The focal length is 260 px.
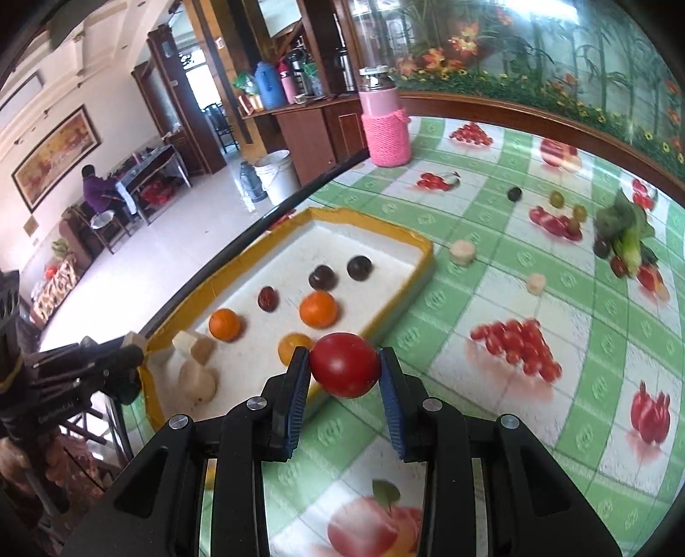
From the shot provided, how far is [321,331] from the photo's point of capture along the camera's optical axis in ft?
0.800

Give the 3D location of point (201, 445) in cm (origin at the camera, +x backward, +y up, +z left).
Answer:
(-6.1, -4.8, 4.2)

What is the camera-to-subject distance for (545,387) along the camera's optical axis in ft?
0.510

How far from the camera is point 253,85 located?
134.2cm

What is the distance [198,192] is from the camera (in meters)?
2.842

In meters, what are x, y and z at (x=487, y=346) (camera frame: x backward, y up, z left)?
(-0.195, -0.052, -0.125)

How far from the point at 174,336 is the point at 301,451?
17.9 cm

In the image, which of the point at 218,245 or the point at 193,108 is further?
the point at 193,108

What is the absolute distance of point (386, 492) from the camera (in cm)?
14.2

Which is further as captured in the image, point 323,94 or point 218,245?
point 218,245

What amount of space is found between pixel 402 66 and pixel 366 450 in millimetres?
1443

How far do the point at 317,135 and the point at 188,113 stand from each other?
8.558 feet

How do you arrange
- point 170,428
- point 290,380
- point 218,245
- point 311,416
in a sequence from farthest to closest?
point 218,245 > point 311,416 > point 290,380 > point 170,428

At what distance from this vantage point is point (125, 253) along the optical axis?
2.405m

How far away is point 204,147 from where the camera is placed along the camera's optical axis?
2.951 metres

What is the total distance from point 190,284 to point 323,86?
58.28 inches

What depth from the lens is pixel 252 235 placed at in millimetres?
374

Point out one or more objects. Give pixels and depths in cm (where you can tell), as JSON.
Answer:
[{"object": "red tomato", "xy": [344, 365], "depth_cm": 10.3}, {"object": "leafy green vegetable", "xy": [625, 231]}, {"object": "red date", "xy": [267, 297], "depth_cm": 27.1}, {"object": "pink knitted flask", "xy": [385, 128], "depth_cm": 37.2}]
